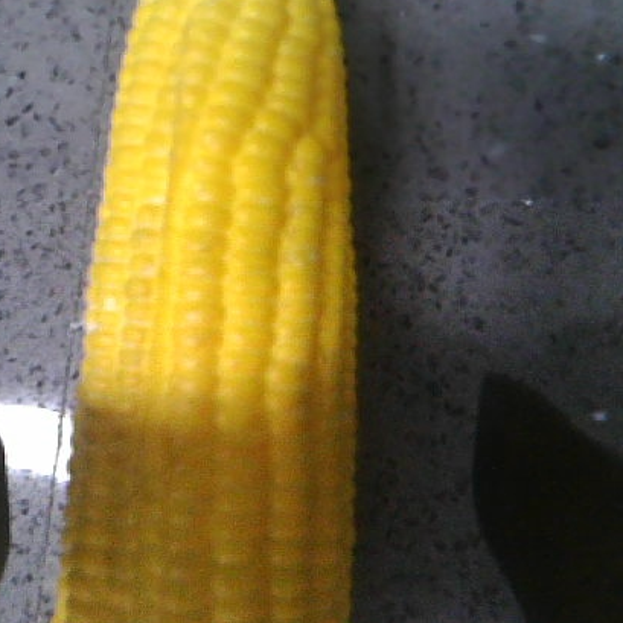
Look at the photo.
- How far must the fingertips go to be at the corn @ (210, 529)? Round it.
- Approximately 1 cm.
